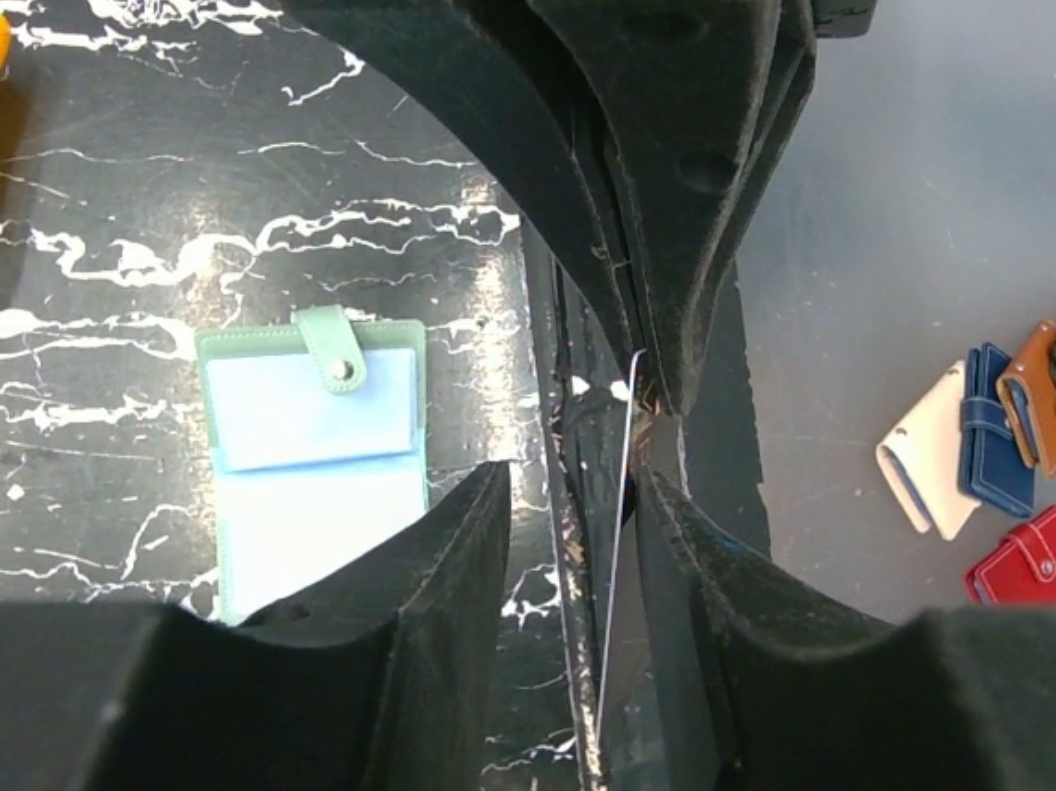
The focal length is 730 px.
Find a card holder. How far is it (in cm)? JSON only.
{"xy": [919, 451], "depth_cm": 46.9}
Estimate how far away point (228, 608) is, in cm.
35.3
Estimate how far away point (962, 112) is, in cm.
54.6
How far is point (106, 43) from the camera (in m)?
0.37
